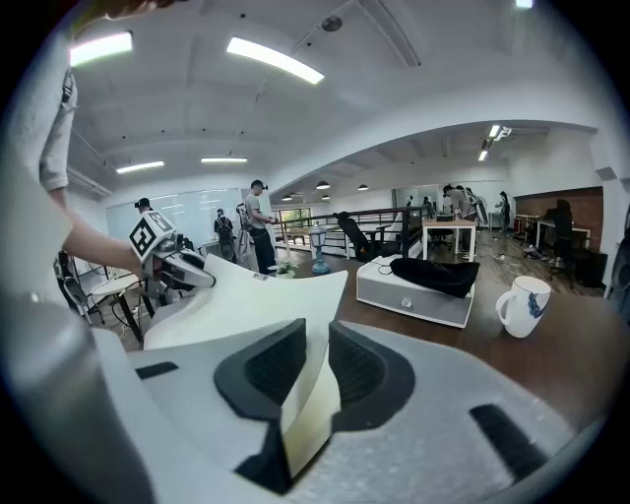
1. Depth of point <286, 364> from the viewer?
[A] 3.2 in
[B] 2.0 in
A
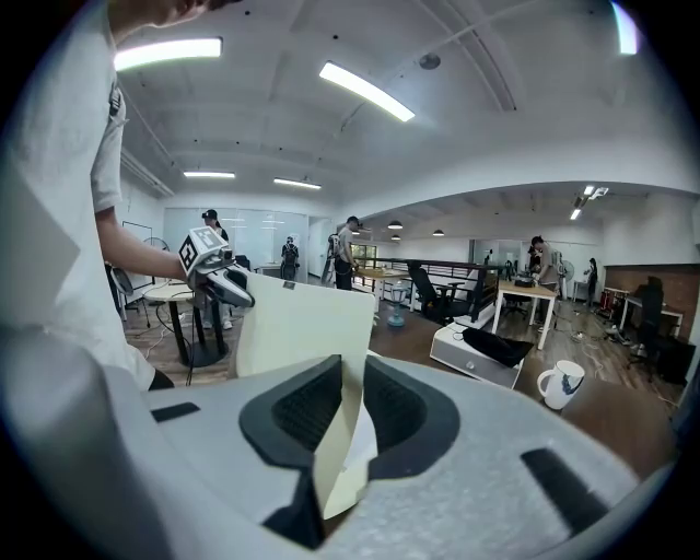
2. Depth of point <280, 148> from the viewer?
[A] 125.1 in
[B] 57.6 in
A
